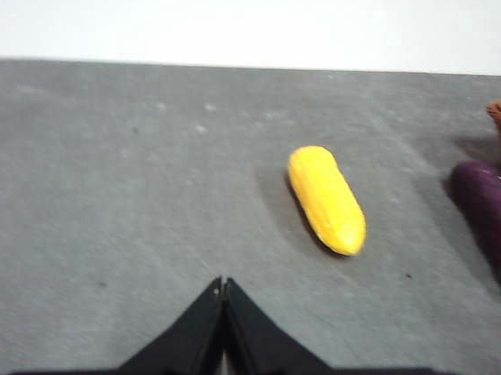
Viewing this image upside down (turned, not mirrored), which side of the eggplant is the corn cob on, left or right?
right
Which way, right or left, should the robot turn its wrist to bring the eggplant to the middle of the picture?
right
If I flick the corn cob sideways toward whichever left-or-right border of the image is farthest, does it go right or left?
left
